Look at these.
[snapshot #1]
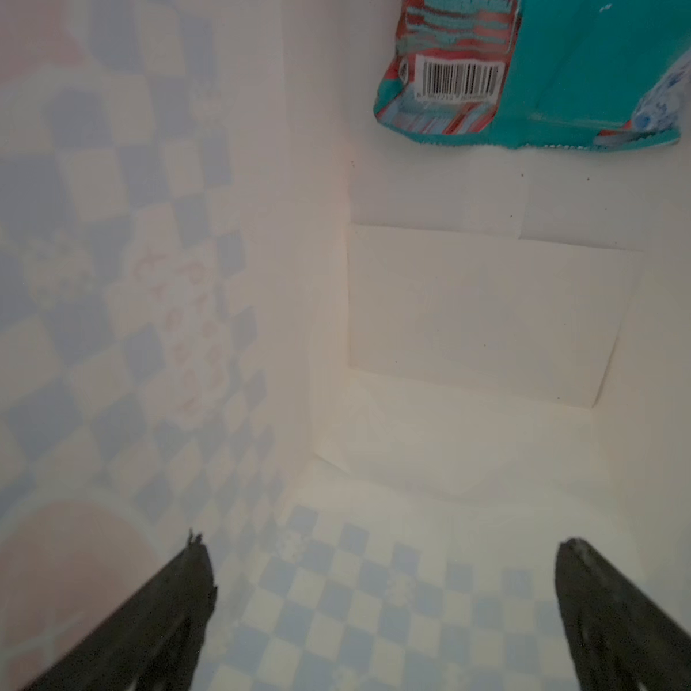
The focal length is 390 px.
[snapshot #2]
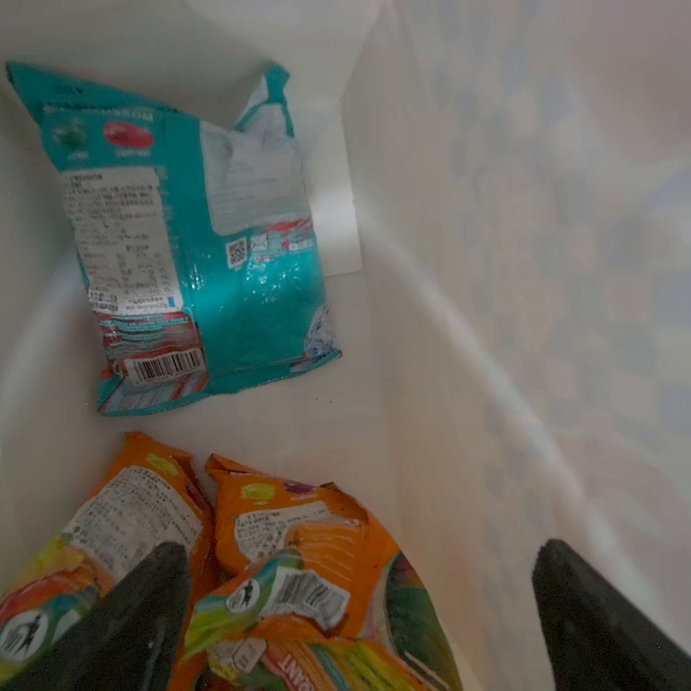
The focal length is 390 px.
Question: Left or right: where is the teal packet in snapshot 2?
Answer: left

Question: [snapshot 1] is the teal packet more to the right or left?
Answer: right

